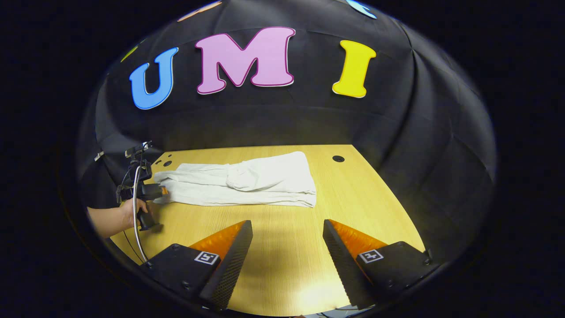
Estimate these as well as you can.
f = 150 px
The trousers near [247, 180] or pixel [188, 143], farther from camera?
pixel [188, 143]
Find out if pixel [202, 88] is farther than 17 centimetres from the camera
yes
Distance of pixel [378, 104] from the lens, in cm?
53
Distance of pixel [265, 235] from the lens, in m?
0.31
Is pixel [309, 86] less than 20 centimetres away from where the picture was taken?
no
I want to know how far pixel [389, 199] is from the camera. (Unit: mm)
364
